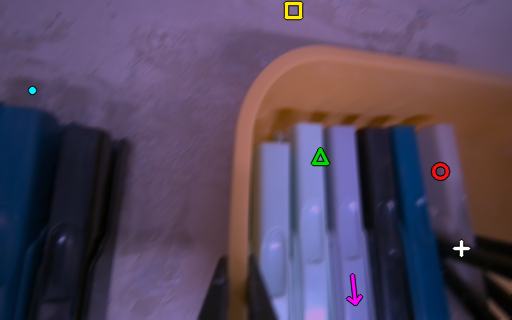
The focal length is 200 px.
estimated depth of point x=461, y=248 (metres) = 0.151
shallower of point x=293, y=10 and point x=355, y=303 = point x=355, y=303
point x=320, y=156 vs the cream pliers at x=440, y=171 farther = cream pliers at x=440, y=171
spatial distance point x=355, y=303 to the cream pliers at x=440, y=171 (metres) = 0.116
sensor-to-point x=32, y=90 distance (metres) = 0.122
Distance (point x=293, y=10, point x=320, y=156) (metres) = 0.144
